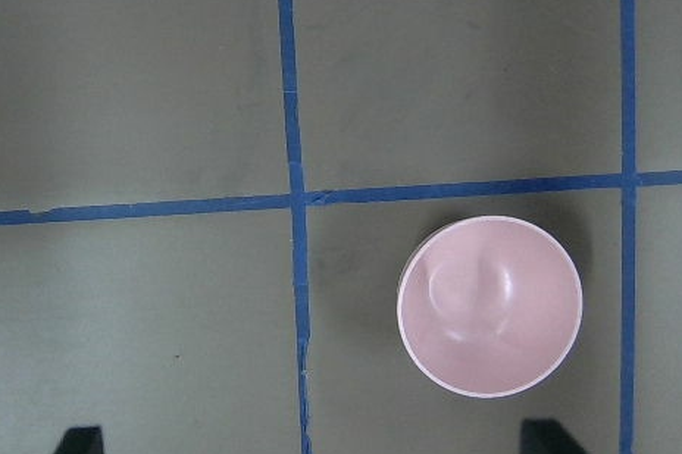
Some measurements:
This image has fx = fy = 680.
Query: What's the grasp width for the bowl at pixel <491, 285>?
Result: The real-world width of the bowl at pixel <491, 285> is close to 4.6 in.
